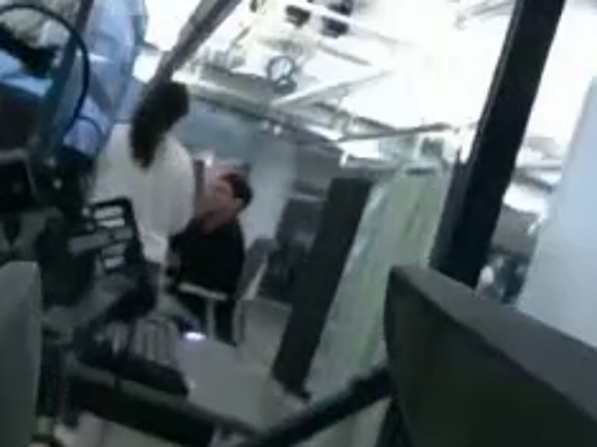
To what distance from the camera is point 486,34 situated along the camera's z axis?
548.0 centimetres

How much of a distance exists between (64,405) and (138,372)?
0.996 ft

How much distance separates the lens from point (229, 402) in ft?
3.97

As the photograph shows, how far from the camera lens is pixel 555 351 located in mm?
84

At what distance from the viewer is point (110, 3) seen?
1.23 metres

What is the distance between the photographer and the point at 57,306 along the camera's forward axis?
69.9cm

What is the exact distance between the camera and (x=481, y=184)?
2.733 ft

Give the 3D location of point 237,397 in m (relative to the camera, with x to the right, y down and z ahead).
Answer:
(-0.098, 0.263, 1.279)

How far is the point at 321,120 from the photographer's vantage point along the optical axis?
17.873 ft

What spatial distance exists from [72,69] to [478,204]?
1.904 ft

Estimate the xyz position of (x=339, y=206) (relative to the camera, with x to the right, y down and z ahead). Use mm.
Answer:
(232, -110, 5363)

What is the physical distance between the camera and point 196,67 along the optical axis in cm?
546.2

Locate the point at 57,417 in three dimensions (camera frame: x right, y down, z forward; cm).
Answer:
(-24.2, 19.6, 81.2)

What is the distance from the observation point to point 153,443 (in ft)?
3.43
